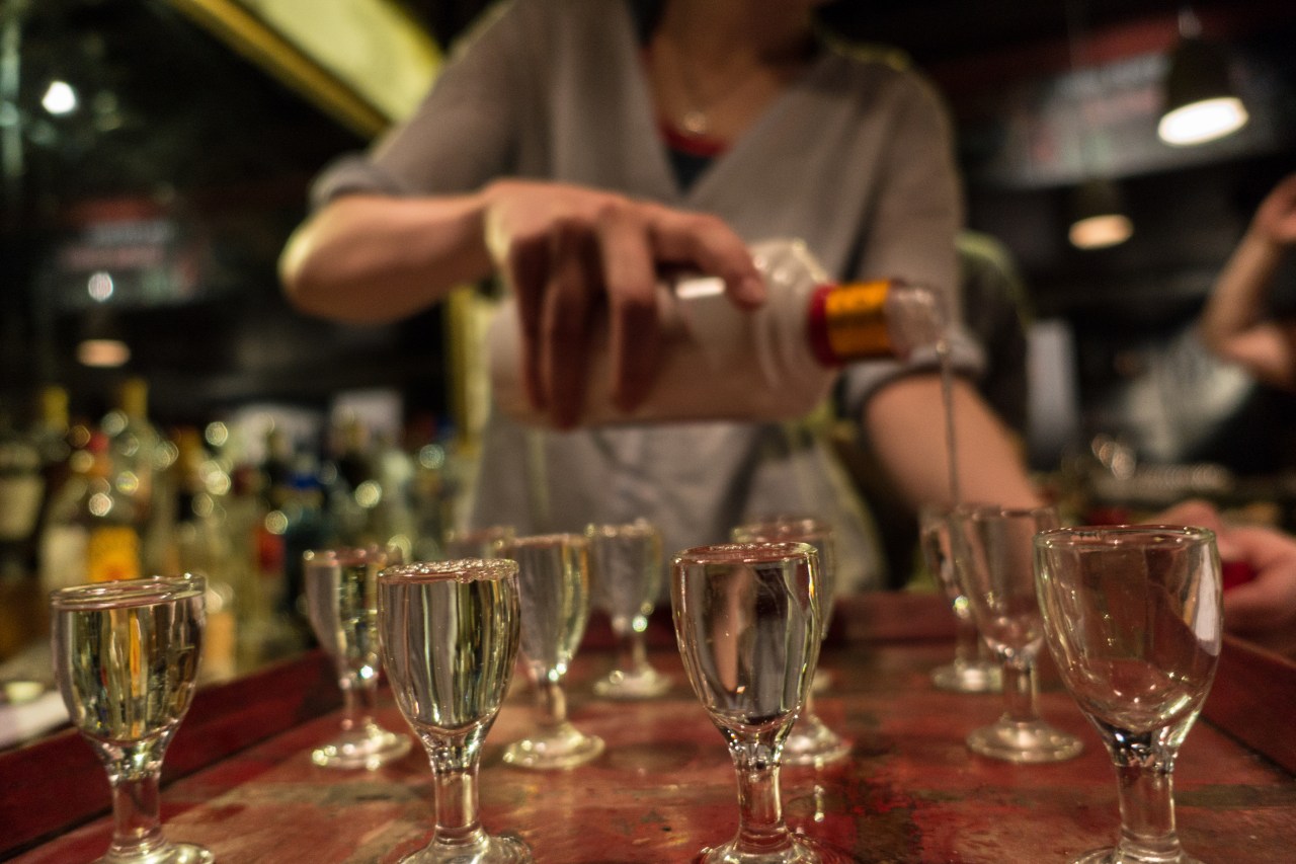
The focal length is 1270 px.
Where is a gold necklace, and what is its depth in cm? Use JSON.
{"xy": [695, 95], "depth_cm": 72.6}
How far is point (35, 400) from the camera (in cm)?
83.8
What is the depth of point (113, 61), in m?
0.871
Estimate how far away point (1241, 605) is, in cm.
44.6
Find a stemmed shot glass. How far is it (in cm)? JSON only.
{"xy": [1134, 657], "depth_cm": 33.4}
